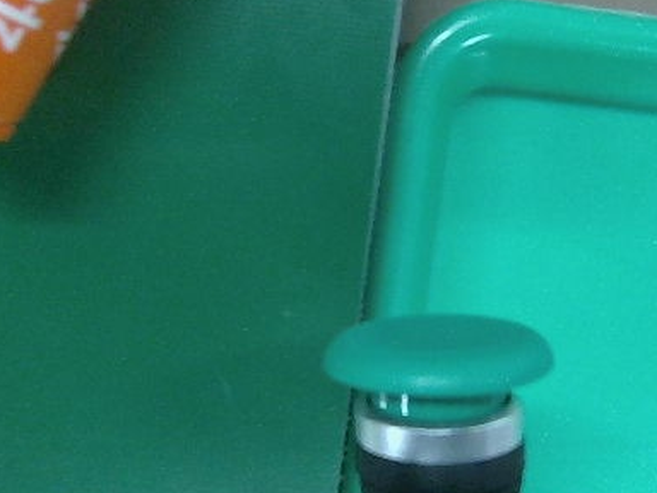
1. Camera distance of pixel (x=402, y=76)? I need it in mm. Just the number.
206
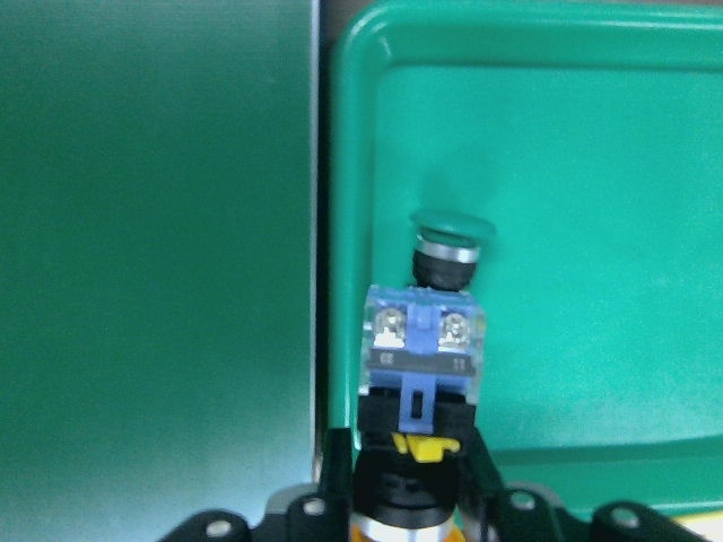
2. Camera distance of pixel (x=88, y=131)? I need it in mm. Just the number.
171
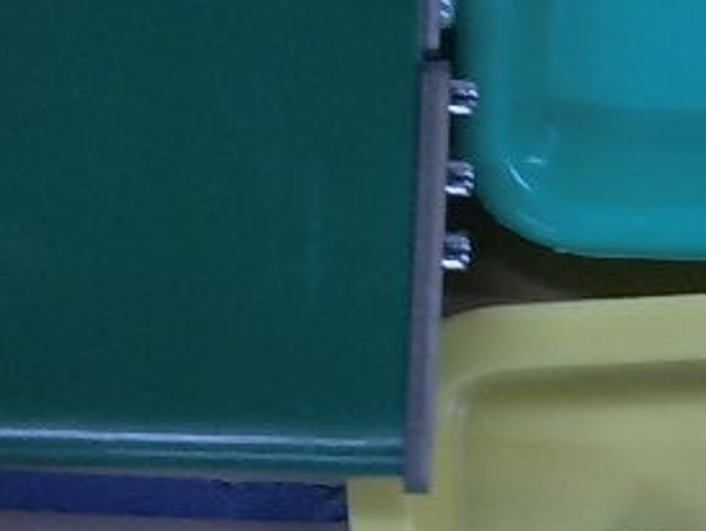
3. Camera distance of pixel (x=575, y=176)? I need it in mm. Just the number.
263
